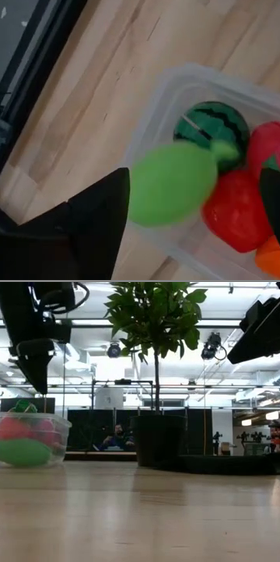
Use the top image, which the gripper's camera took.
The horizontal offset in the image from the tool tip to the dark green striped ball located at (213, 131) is 1.9 cm to the right.
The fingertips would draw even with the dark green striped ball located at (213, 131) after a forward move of 8.3 cm.
